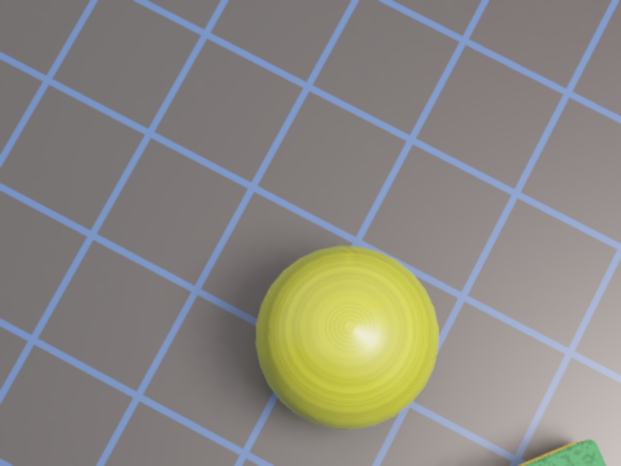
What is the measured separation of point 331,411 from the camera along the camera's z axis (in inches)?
21.82

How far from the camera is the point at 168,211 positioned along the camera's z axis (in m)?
0.623

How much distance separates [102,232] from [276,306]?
0.332 feet

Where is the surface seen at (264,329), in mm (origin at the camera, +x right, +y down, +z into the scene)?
(-18, 37, 562)

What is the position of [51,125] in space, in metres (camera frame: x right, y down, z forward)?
(-0.110, -0.046, 0.629)

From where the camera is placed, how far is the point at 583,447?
0.574 meters

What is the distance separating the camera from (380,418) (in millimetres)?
564

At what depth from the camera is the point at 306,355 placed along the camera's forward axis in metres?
0.546

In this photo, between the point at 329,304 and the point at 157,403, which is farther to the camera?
the point at 157,403

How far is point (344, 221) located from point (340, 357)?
0.095 meters

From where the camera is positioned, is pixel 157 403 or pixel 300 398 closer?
pixel 300 398

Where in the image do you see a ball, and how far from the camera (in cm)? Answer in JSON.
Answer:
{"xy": [346, 337], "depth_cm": 54.2}

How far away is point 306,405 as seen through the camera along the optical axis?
1.827 ft

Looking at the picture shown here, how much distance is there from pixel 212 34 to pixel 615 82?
0.175 metres

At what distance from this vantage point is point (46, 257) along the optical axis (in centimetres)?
61.9

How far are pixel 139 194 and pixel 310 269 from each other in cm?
10.1

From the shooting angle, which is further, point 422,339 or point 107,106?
point 107,106

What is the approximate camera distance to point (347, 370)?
1.782 ft
